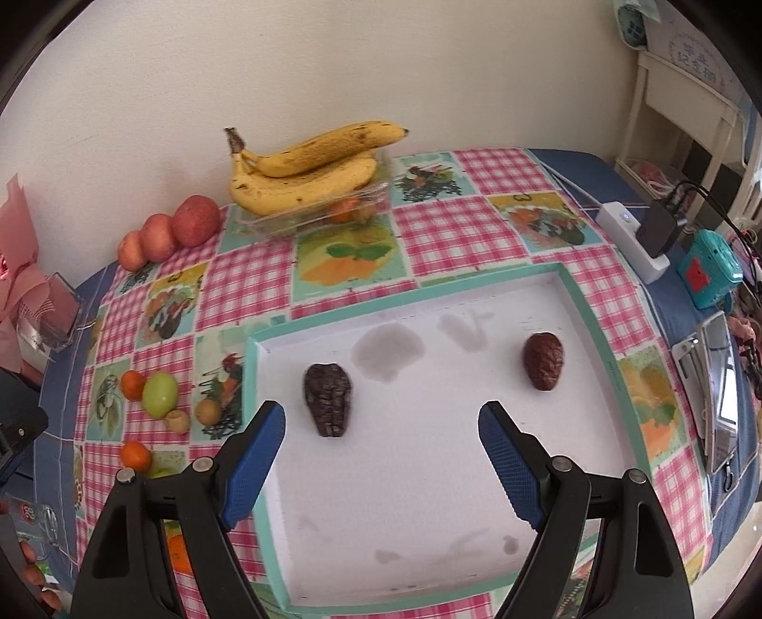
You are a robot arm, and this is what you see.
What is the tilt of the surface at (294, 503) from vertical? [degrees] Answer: 87
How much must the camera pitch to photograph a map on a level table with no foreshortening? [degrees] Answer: 36
